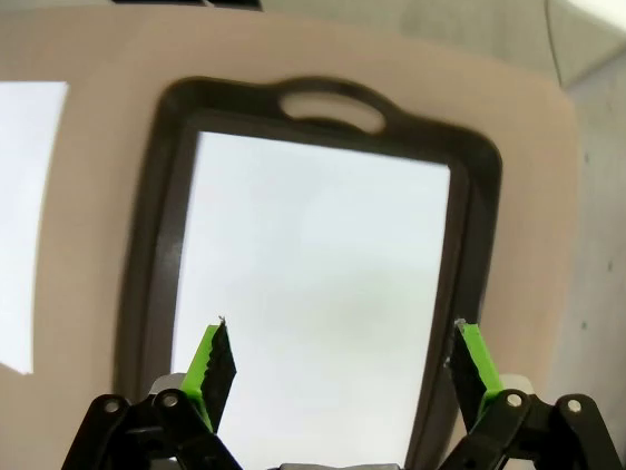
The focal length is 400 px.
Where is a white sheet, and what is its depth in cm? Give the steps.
Pixel: (312, 247)
Endpoints: (178, 294), (429, 327)
Size in pixels = √((429 − 178)² + (327 − 294)²) = 253 px
Real size ≈ 20.7 cm
Distance from the camera = focal length × real size / size in pixels = 400 × 20.7 / 253 = 32.7 cm
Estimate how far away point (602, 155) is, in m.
1.247
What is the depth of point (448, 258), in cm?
32.1
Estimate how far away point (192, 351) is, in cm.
30.4
